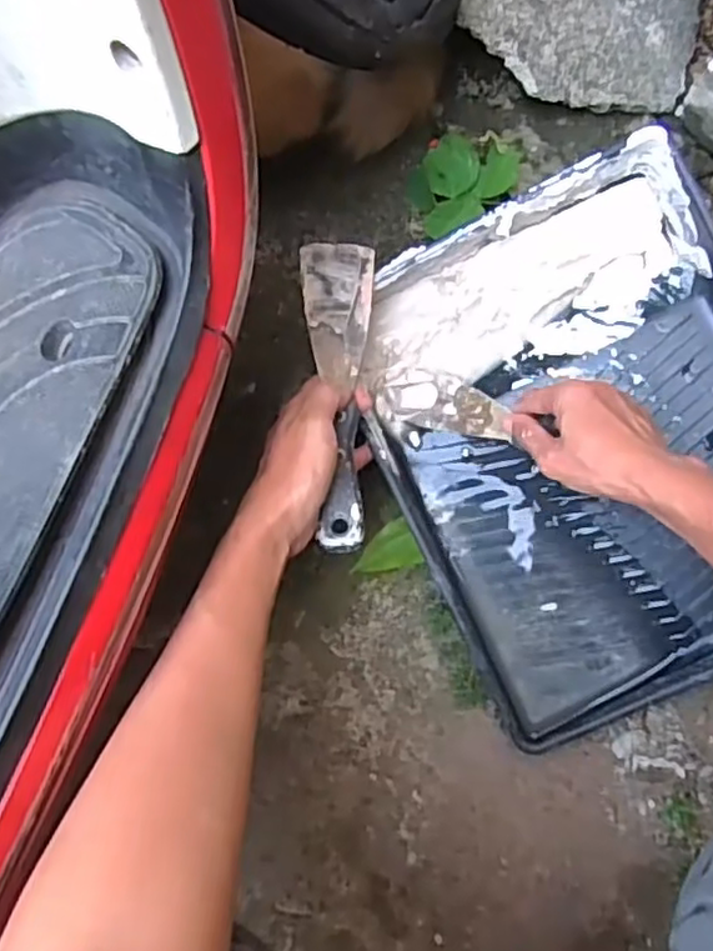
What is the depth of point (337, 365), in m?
0.497
